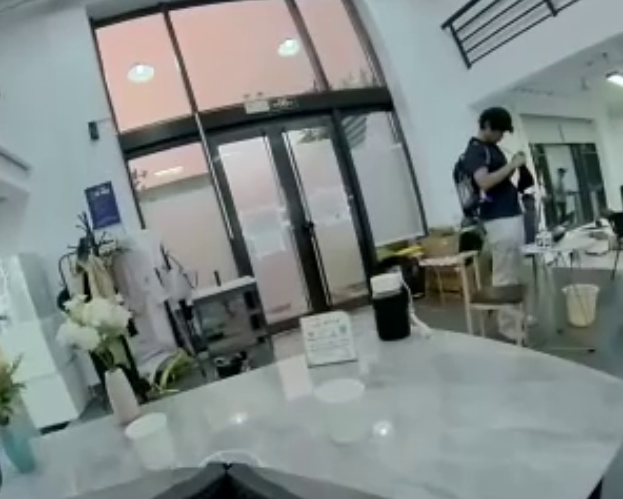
Q1. Where along the depth axis is the point at (240, 140), counting from the camera (m)? Number only.
A1. 3.71

Q2. Where along the depth axis is the point at (125, 285), counting from the camera (m)? Number only.
A2. 2.64

Q3. Where along the depth axis is the point at (426, 232), counting from the camera (m)? Number only.
A3. 4.55

Q4. Where along the depth axis is the point at (243, 60), counting from the camera (m)? Number only.
A4. 3.82

